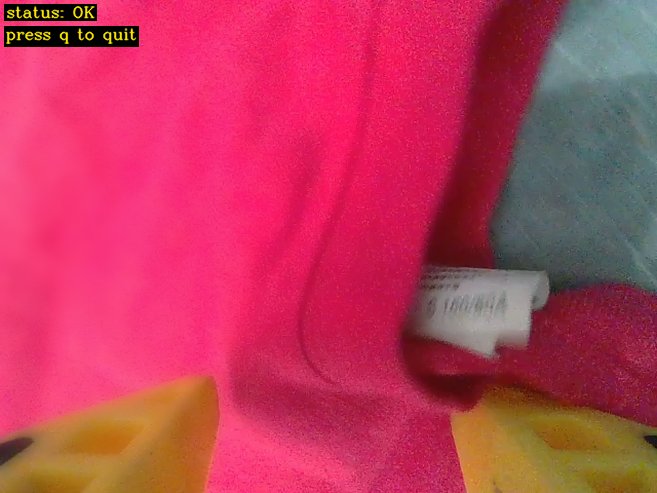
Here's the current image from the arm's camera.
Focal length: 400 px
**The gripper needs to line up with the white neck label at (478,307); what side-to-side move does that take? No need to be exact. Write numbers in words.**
one inch to the right

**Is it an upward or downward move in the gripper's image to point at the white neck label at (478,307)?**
up

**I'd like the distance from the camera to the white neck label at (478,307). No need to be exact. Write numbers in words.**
three inches

